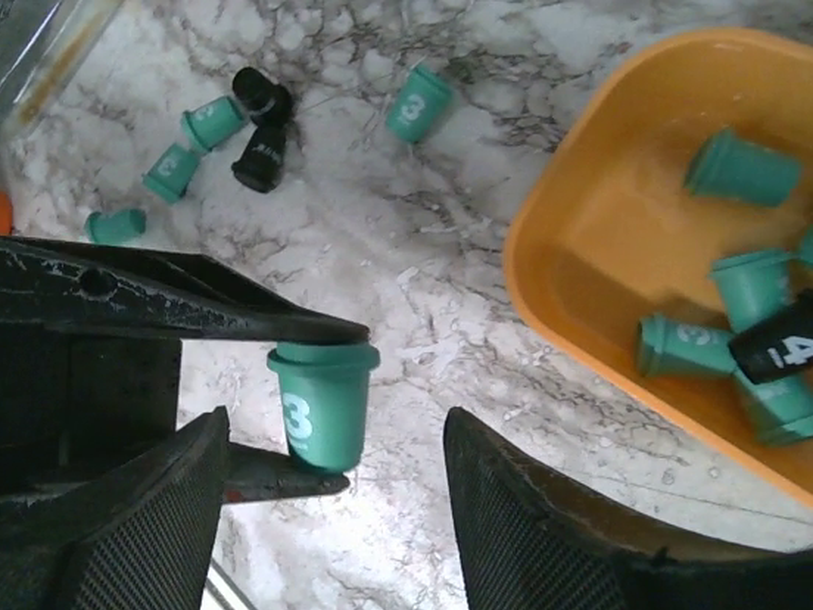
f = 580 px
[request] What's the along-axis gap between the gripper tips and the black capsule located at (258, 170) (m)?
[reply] 0.289
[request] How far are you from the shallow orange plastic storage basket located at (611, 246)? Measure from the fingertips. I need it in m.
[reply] 0.256
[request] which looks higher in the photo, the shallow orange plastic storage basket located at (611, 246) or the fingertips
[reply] the shallow orange plastic storage basket located at (611, 246)
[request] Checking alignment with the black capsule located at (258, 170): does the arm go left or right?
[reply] left
